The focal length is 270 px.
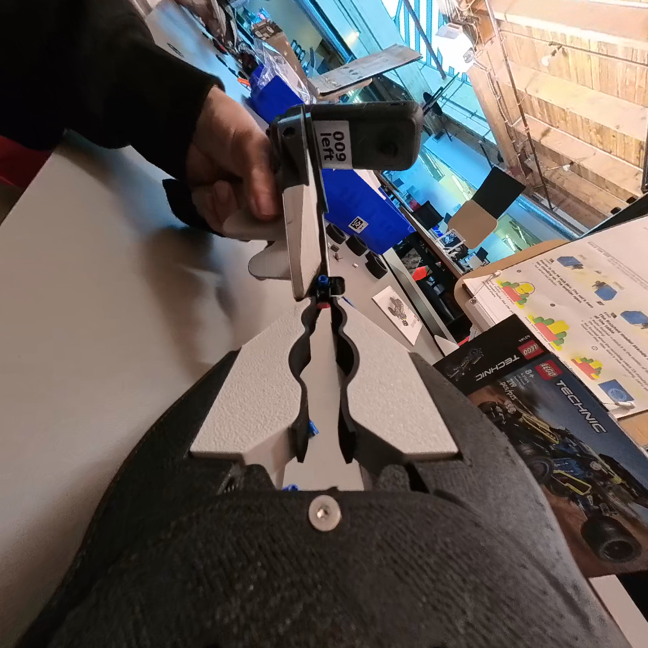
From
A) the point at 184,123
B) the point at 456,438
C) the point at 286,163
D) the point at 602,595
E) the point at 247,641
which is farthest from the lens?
the point at 602,595

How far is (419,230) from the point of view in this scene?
6.950ft

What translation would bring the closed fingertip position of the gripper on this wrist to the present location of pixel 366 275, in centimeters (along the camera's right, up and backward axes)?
(7.9, 7.7, -35.9)

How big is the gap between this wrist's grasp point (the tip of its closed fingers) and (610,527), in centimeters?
34.8

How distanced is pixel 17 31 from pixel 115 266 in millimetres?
141

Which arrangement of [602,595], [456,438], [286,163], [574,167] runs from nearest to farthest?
1. [456,438]
2. [286,163]
3. [602,595]
4. [574,167]

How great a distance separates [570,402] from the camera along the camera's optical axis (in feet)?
0.972

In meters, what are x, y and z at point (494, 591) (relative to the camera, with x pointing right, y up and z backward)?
(0.026, -0.040, -0.041)

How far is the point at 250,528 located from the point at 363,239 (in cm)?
64.5

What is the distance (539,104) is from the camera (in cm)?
470.2

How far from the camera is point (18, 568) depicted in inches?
3.14

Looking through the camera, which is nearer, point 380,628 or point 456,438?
point 380,628

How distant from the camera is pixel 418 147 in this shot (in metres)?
0.209

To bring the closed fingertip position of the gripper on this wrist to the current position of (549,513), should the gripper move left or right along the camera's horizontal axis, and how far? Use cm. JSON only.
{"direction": "right", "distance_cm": 4.4}

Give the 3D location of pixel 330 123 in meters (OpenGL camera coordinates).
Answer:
(0.005, 0.155, -0.210)

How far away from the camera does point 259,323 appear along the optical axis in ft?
0.724

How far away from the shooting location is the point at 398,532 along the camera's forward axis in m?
0.047

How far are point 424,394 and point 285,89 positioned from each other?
0.910m

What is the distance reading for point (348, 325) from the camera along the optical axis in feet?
0.356

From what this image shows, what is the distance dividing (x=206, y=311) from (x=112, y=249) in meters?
0.065

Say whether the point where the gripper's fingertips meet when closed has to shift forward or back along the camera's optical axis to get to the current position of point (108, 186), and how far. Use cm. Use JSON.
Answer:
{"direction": "forward", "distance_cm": 4.6}

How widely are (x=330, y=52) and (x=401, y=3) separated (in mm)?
1313

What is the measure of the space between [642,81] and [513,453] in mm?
5725

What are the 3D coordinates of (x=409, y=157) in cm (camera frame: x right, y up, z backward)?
(6.7, 13.1, -21.4)

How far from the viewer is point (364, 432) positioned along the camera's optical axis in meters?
0.068

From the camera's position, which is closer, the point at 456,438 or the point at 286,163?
the point at 456,438

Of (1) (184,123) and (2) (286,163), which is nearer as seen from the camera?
(2) (286,163)
